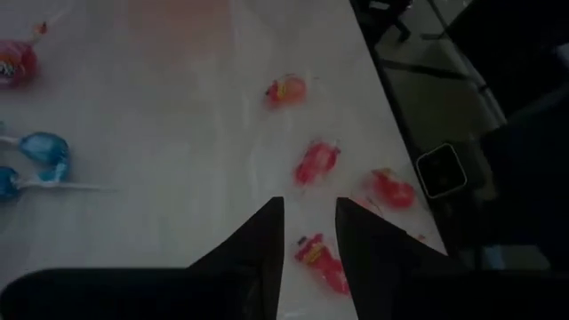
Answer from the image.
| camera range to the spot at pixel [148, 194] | 20.3 cm |
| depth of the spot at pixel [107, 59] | 24.1 cm |
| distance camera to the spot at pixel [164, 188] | 20.9 cm |
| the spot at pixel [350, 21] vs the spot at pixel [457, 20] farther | the spot at pixel [457, 20] |
